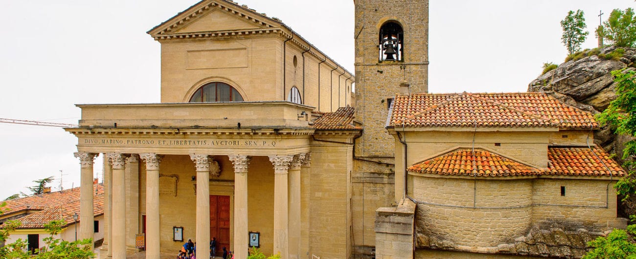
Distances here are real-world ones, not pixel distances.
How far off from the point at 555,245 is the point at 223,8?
18504 mm

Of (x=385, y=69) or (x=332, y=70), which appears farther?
(x=332, y=70)

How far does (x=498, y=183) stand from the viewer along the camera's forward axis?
1353 centimetres

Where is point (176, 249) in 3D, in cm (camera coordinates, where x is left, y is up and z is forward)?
(788, -670, 2302)

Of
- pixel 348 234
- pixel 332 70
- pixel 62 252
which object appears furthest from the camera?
pixel 332 70

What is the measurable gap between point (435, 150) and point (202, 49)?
559 inches

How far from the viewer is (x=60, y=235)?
2577cm

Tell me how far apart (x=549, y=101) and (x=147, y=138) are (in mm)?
17070

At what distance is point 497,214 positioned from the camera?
13.6 metres

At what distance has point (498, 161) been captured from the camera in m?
14.0

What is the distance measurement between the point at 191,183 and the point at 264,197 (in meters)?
4.28

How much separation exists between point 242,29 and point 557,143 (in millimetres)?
15755

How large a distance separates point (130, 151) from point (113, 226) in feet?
12.1

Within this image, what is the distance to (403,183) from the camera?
15.8 m

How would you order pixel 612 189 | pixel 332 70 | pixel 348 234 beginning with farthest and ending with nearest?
1. pixel 332 70
2. pixel 348 234
3. pixel 612 189

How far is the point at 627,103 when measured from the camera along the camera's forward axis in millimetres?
11062

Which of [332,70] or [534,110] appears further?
[332,70]

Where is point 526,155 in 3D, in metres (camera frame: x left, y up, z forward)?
(-7.22, -0.91, 14.28)

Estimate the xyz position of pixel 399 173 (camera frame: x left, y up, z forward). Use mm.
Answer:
(-3231, -1746, 16266)

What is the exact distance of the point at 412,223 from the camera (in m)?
13.4

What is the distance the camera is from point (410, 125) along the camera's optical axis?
15016 mm

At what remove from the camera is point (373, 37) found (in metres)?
21.6

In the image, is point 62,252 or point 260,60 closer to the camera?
point 62,252
